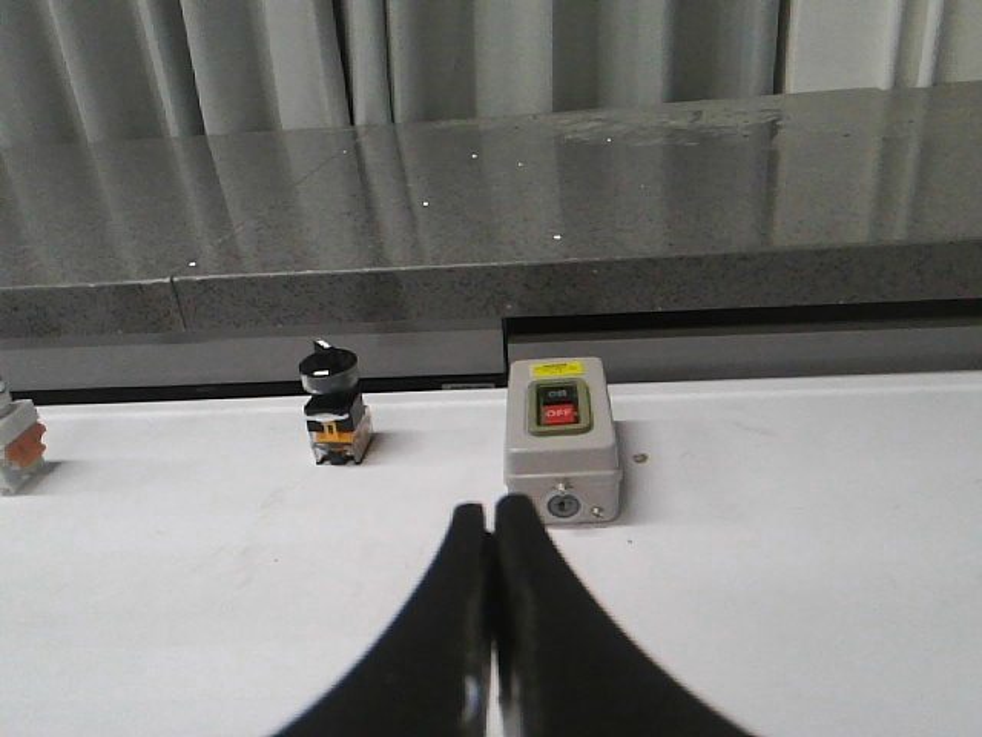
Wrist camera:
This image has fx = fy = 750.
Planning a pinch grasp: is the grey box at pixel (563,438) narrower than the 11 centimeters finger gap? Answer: Yes
